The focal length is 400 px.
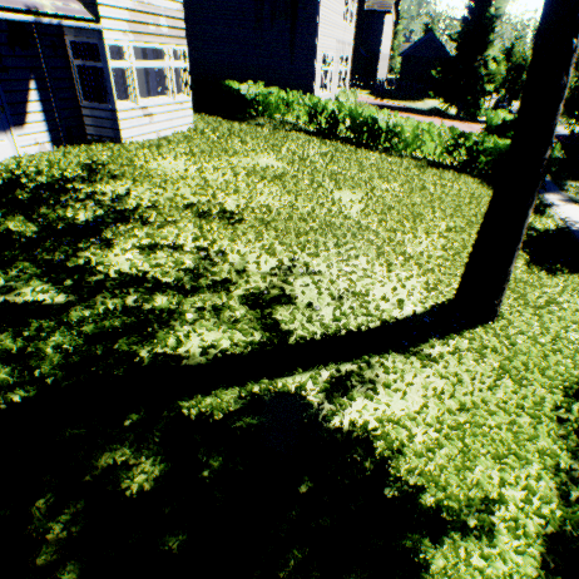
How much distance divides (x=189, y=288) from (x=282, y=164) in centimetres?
856

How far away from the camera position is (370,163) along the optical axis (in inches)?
612

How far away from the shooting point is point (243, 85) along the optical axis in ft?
64.1

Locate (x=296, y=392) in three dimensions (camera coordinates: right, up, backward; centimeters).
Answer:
(9, -123, -465)

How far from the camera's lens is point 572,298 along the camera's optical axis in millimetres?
8396

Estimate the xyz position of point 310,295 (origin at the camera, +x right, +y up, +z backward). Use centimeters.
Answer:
(37, -11, -677)

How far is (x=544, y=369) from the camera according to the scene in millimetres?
5972

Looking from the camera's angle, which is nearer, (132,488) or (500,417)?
(132,488)

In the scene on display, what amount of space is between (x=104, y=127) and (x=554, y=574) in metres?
13.9

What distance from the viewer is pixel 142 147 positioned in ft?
40.3

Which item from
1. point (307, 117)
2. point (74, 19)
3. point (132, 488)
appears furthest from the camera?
point (307, 117)

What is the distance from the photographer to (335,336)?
19.1ft

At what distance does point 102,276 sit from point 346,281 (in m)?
4.03

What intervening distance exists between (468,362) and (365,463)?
9.45 ft

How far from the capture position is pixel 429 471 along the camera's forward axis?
402cm

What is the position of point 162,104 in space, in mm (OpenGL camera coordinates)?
(-4022, 5896, -13910)

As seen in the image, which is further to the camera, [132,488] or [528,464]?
[528,464]

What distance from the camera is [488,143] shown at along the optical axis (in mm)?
17340

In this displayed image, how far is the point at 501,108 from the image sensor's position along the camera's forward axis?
47.1 m

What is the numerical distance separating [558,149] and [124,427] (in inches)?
725

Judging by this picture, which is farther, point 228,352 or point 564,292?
point 564,292

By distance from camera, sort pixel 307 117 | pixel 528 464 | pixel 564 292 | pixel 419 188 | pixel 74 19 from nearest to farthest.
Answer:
pixel 528 464, pixel 564 292, pixel 74 19, pixel 419 188, pixel 307 117

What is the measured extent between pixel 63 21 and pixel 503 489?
12.1 m
